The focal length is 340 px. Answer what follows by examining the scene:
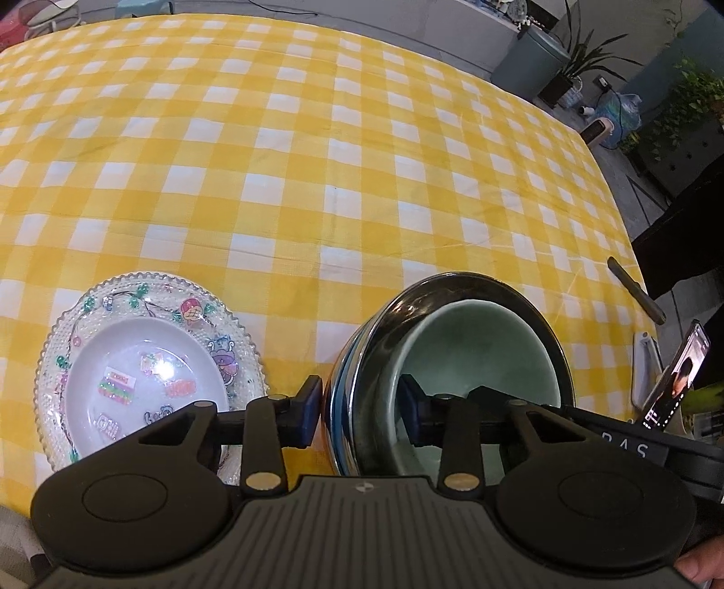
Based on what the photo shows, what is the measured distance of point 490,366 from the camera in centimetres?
16.4

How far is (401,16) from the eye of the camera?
109.0 centimetres

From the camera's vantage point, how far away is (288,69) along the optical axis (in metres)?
0.29

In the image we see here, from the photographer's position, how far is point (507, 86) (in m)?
1.24

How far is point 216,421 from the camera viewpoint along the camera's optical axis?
8.6 cm

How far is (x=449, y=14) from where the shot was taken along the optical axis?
1054 millimetres

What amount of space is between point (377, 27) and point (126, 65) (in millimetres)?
1367

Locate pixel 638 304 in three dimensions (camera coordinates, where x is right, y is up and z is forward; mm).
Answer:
(406, -7, 377)

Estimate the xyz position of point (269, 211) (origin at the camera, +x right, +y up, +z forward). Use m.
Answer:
(-0.065, 0.062, 0.227)

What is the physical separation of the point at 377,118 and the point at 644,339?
1.409ft

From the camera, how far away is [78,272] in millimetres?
164

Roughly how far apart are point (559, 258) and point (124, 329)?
393 mm

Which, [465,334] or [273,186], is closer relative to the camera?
[465,334]

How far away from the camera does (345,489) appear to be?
5.8 centimetres

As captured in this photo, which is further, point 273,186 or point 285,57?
point 285,57

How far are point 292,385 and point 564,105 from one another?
221.3cm

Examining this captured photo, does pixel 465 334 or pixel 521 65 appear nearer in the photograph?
pixel 465 334

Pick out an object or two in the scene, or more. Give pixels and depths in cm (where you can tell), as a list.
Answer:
- white shallow dish [136,345]: 15.6 cm
- pale green ceramic bowl [480,354]: 16.3 cm
- yellow-and-white checked cloth [317,159]: 25.7 cm
- shiny steel bowl [453,290]: 14.5 cm
- clear beaded glass plate [217,313]
- phone [679,381]
